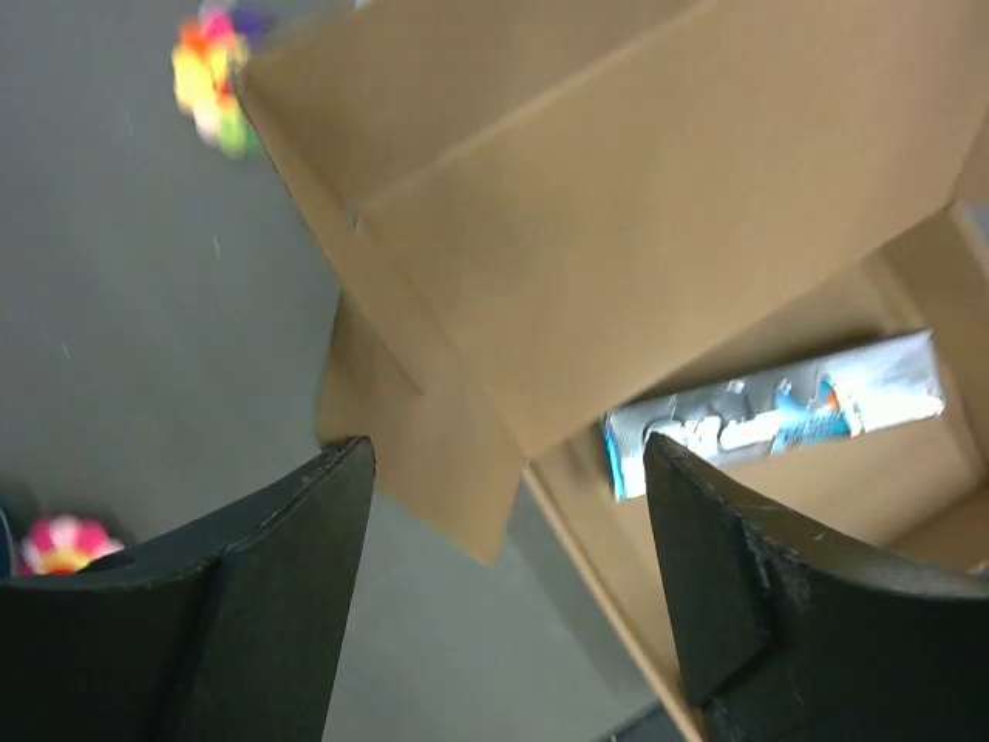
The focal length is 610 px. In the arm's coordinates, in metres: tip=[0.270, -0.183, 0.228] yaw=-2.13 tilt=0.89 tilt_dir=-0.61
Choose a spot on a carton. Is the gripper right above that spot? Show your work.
Carton: at (575, 207)
Going straight down, the gripper lands at: (495, 425)
Offset right in the picture: about 0.022 m
Offset up in the picture: about 0.068 m
Picture right, in the arm's axes = (cos(yaw), sin(yaw)) = (cos(-2.13), sin(-2.13)) = (-0.531, -0.848)
Picture up, in the arm's axes = (-sin(yaw), cos(yaw)) = (0.848, -0.531)
Move = offset right * picture right + offset up * picture up = 0.022 * (-0.531, -0.848) + 0.068 * (0.848, -0.531) = (0.046, -0.055) m
Goal = tip + move = (0.270, -0.183) + (0.046, -0.055) = (0.316, -0.238) m
Length of the move = sqrt(0.046^2 + (-0.055)^2) = 0.072 m
Lined up (within 0.02 m)? 0.072 >= 0.02, so no
